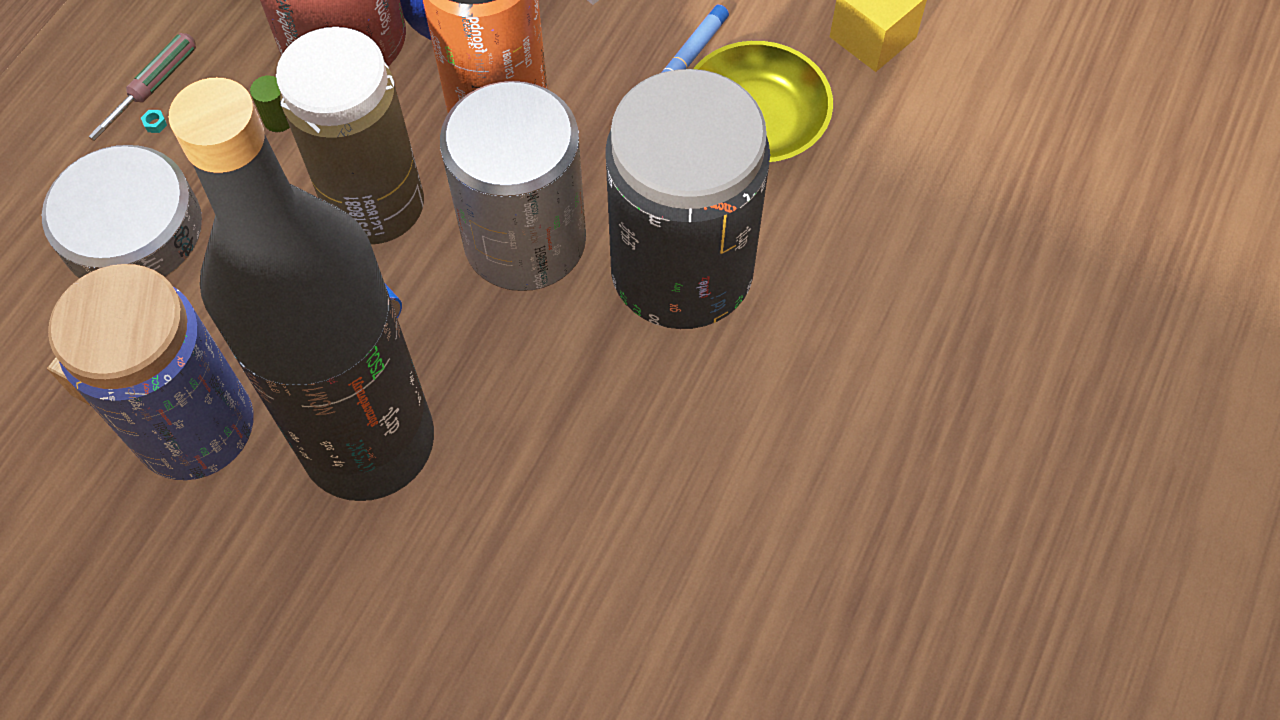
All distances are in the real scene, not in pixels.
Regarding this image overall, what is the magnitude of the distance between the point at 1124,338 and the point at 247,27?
0.59m

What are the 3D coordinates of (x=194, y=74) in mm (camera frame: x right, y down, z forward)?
(-288, -185, 867)

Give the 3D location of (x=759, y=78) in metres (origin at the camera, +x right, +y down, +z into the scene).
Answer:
(0.077, -0.180, 0.858)

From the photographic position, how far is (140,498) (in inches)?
29.04

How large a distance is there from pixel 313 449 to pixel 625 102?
236mm

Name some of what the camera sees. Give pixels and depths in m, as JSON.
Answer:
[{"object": "jar", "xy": [685, 196], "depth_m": 0.657}, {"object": "screwdriver", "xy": [152, 77], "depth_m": 0.849}]

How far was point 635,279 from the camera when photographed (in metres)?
0.74

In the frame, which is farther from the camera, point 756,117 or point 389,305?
point 756,117

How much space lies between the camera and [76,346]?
0.63 meters

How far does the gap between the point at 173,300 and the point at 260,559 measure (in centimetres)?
15.9

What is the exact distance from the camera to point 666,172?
661mm

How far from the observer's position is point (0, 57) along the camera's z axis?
169.1 centimetres

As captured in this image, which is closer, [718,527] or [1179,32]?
[718,527]

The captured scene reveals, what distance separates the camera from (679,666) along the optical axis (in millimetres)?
695

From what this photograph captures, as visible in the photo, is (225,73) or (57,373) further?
(225,73)

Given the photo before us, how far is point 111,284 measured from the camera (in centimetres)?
64.7

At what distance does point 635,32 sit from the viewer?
0.88 metres

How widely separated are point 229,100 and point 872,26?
0.47 meters
